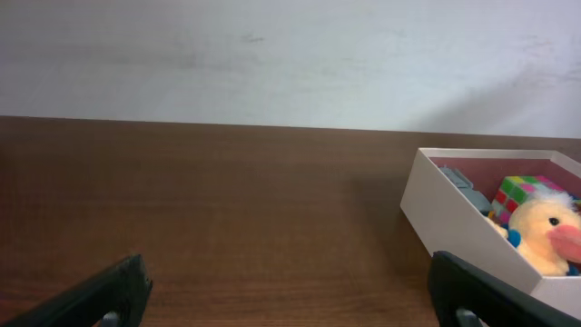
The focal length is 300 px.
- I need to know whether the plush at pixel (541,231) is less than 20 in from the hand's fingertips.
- yes
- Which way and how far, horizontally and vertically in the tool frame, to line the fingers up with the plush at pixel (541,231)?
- right 8.5 in; down 3.6 in
